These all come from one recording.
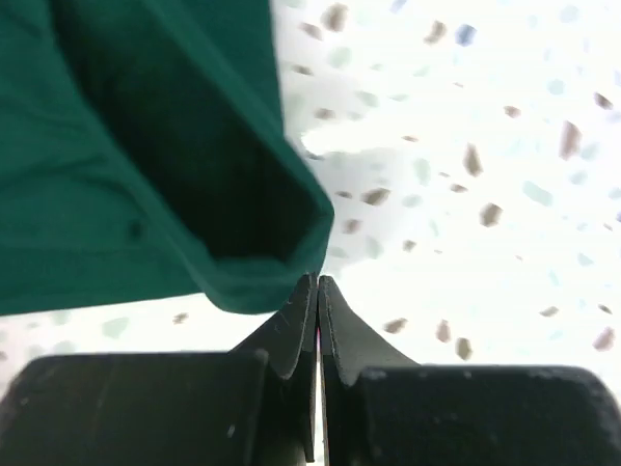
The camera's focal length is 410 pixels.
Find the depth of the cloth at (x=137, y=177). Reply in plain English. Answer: The cloth at (x=137, y=177) sits 30.3 cm from the camera.
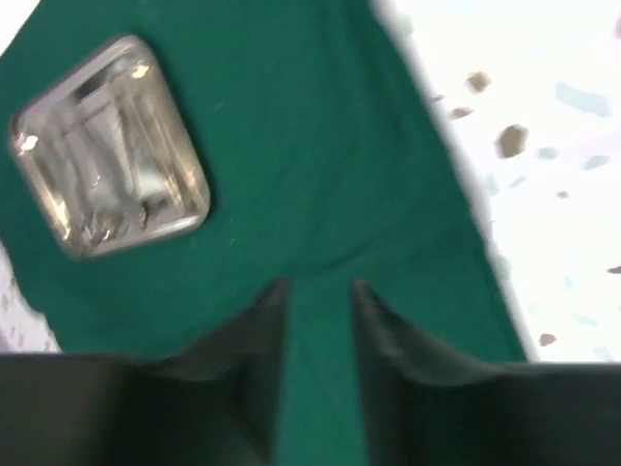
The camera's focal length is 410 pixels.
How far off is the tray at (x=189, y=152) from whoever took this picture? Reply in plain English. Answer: Measured from the camera, the tray at (x=189, y=152) is 34.0 cm away.
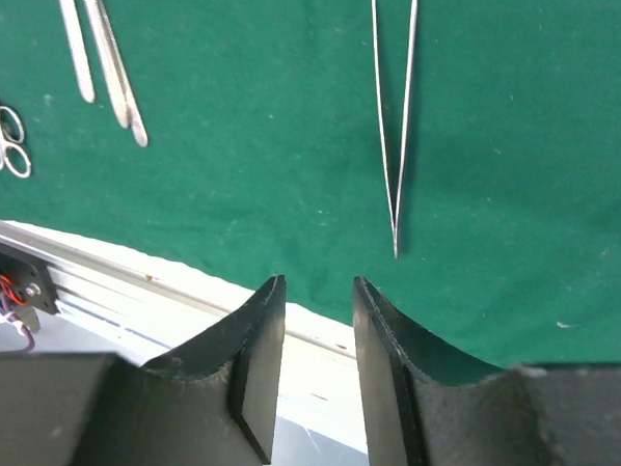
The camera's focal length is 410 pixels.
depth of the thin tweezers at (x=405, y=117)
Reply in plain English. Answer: Along the camera's viewing axis, the thin tweezers at (x=405, y=117) are 18.1 cm out.
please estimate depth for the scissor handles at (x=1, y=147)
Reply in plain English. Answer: The distance between the lens and the scissor handles at (x=1, y=147) is 32.3 cm.
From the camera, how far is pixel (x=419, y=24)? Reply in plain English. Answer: Looking through the camera, pixel (x=419, y=24) is about 16.1 cm away.
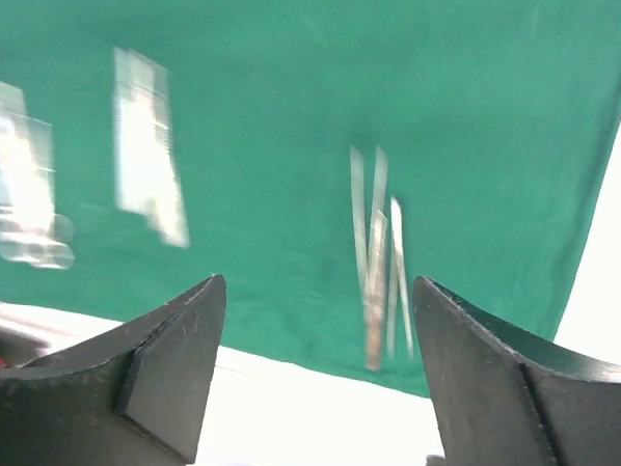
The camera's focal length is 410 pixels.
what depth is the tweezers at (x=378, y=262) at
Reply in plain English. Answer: The tweezers at (x=378, y=262) sit 31.0 cm from the camera.
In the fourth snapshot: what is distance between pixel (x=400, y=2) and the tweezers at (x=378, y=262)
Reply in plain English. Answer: The straight-line distance between pixel (x=400, y=2) and the tweezers at (x=378, y=262) is 17.6 cm.
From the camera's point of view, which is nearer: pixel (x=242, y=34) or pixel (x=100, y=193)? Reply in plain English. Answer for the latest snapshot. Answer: Comparing pixel (x=242, y=34) and pixel (x=100, y=193), the smaller distance from the camera belongs to pixel (x=242, y=34).
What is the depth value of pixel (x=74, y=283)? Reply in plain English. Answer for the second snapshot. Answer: Pixel (x=74, y=283) lies at roughly 51.3 cm from the camera.
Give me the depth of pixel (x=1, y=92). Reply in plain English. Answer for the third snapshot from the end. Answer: The camera depth at pixel (x=1, y=92) is 44.4 cm.
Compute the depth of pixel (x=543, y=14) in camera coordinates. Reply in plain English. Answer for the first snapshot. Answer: From where the picture was taken, pixel (x=543, y=14) is about 29.0 cm away.
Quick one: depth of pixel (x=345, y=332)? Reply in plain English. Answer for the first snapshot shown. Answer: The camera sees pixel (x=345, y=332) at a depth of 9.2 cm.
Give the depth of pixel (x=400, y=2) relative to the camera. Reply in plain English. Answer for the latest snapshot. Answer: In camera coordinates, pixel (x=400, y=2) has a depth of 25.2 cm.
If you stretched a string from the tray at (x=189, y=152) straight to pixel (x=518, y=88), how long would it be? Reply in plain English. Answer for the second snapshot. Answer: The estimated distance from pixel (x=518, y=88) to the tray at (x=189, y=152) is 24.5 cm.
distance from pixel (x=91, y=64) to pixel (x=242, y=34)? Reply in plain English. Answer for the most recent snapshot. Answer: Taking depth into account, pixel (x=91, y=64) and pixel (x=242, y=34) are 13.4 cm apart.
